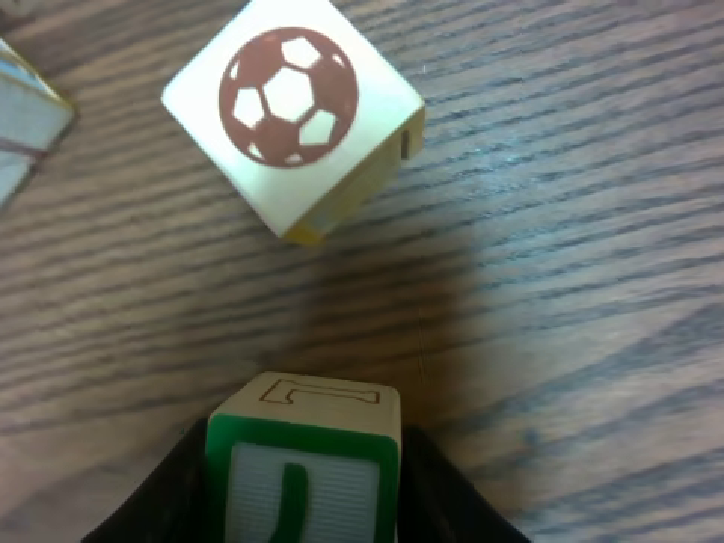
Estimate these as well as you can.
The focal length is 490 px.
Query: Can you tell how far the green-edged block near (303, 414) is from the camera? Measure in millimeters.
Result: About 76 millimeters from the camera.
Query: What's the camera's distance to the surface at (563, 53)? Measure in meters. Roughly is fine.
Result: It's about 0.10 meters away.
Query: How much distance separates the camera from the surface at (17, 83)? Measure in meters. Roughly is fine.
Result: Roughly 0.09 meters from the viewpoint.
